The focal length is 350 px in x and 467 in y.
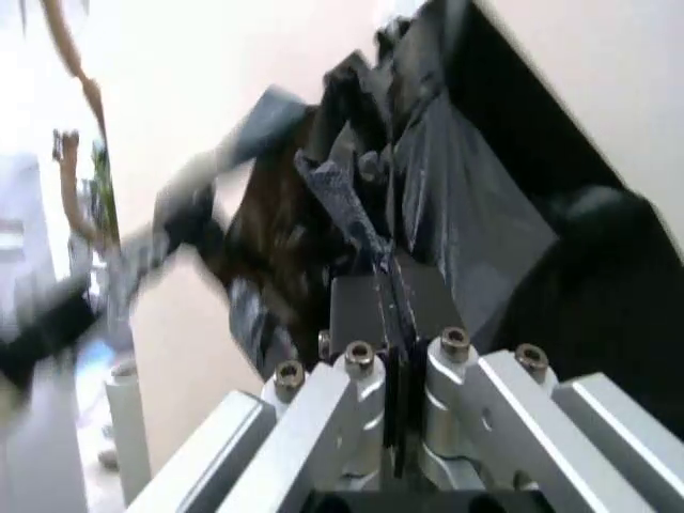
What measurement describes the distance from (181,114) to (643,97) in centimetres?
57.7

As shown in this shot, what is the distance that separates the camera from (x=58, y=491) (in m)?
1.021

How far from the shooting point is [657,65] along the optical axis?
28.3 centimetres

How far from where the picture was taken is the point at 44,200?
1.112 meters

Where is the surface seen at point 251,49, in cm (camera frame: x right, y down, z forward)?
(-12.2, -21.8, 48.0)

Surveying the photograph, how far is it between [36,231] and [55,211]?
0.073 metres

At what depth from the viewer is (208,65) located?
518 millimetres

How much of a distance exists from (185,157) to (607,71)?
21.46 inches

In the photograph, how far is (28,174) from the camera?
1080mm

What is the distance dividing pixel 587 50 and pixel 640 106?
0.056m

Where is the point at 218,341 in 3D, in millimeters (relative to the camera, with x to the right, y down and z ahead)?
(-191, 98, 549)

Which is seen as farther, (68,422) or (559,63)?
(68,422)

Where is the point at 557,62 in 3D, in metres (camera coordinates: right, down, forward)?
(0.200, -0.136, 0.315)

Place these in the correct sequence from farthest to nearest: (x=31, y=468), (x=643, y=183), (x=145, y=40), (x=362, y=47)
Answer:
(x=31, y=468), (x=145, y=40), (x=362, y=47), (x=643, y=183)

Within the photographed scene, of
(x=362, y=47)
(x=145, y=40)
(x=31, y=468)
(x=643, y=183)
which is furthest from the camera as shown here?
(x=31, y=468)

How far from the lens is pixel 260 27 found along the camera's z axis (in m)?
0.472

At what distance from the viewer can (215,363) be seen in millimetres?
555

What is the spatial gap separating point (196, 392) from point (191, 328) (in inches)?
3.25

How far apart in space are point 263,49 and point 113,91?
344 mm

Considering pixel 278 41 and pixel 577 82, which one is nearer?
pixel 577 82

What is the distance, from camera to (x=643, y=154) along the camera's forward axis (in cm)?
29.2

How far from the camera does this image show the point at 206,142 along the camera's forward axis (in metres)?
0.531

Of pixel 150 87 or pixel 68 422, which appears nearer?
pixel 150 87
